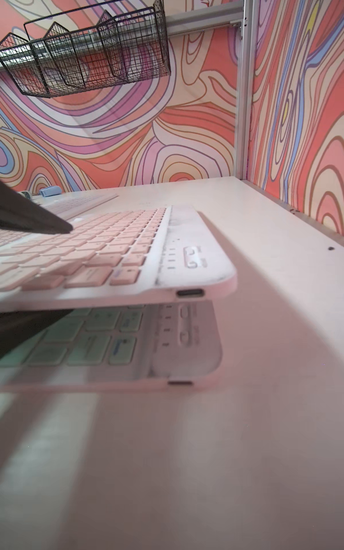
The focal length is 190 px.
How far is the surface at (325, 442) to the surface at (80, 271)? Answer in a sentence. The distance separating the surface at (325, 442) and the surface at (80, 271) is roughly 10 centimetres.
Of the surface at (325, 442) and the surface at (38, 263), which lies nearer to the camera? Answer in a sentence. Out of the surface at (325, 442) and the surface at (38, 263), closest to the camera is the surface at (325, 442).
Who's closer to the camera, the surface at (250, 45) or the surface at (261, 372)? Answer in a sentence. For the surface at (250, 45) versus the surface at (261, 372), closer to the camera is the surface at (261, 372).
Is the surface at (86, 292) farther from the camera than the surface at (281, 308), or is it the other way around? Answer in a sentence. From the camera's viewpoint, the farther of the surface at (86, 292) and the surface at (281, 308) is the surface at (281, 308).
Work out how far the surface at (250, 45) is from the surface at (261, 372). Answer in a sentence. Going straight from the surface at (250, 45) to the surface at (261, 372) covers 73 centimetres.
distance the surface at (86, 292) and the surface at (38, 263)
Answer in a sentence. The surface at (86, 292) and the surface at (38, 263) sit about 5 centimetres from each other.
